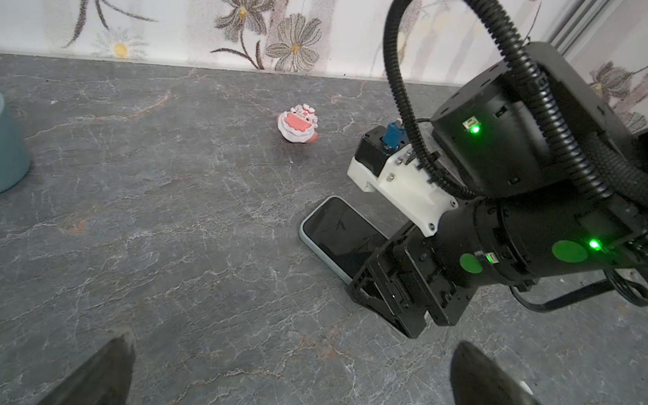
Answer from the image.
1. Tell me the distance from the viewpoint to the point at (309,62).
approximately 23.1 inches
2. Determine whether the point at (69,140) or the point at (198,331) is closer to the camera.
the point at (198,331)
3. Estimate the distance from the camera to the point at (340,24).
approximately 21.8 inches
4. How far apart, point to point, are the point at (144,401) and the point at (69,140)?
approximately 10.7 inches
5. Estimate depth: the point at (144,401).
approximately 9.2 inches
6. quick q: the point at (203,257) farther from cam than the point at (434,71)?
no
